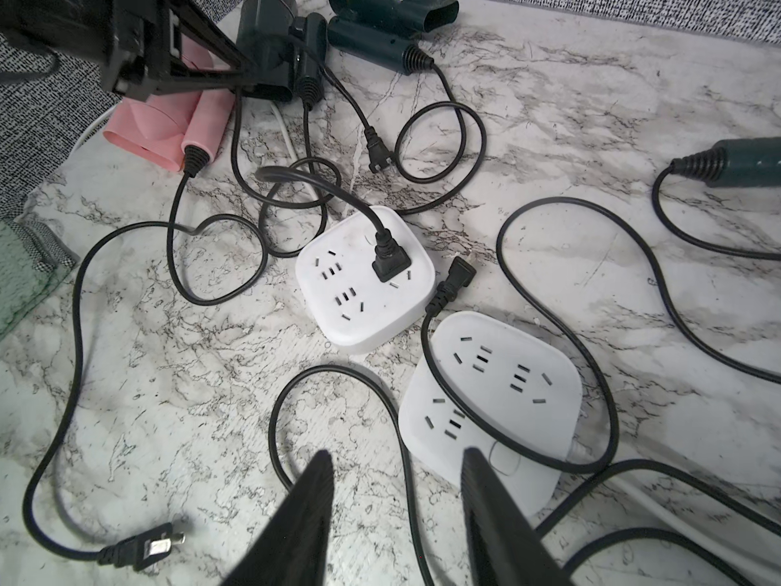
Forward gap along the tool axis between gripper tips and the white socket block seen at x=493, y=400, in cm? 9 cm
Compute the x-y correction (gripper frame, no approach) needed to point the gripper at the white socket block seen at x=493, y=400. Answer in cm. right 6 cm, down 6 cm
